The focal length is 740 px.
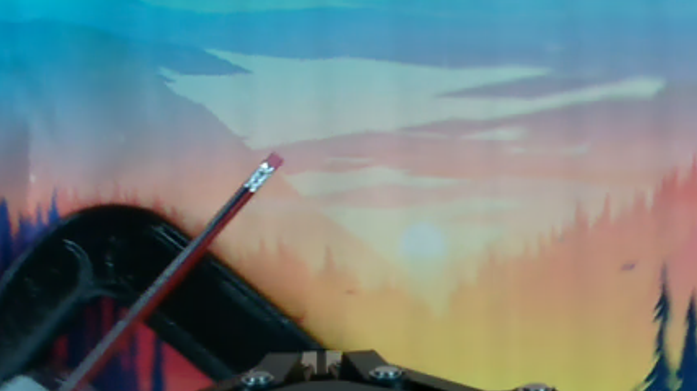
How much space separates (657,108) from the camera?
0.357 m

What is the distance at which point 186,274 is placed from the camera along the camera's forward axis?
359 millimetres

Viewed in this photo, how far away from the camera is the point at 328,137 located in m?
0.365

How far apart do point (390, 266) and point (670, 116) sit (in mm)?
152

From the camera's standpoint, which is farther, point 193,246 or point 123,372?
point 123,372

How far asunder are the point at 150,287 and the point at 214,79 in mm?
107

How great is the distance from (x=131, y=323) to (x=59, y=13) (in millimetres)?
158

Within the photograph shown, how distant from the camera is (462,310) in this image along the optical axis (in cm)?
36.9

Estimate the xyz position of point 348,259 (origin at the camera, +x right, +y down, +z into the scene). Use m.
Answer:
(0.000, 0.032, 0.370)

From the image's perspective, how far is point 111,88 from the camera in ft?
1.201

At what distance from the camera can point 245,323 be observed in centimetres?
36.1

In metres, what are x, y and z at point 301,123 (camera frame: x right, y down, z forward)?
(-0.024, -0.036, 0.364)

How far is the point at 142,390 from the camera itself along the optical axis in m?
0.376

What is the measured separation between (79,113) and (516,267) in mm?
232

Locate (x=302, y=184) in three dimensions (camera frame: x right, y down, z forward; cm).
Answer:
(-2.3, -0.5, 36.7)

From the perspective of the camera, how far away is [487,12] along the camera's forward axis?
35.6cm

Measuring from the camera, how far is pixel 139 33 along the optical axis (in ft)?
1.192

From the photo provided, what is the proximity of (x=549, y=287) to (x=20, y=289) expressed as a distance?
25.9 cm

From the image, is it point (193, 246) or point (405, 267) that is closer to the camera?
point (193, 246)

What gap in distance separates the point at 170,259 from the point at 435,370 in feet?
0.465
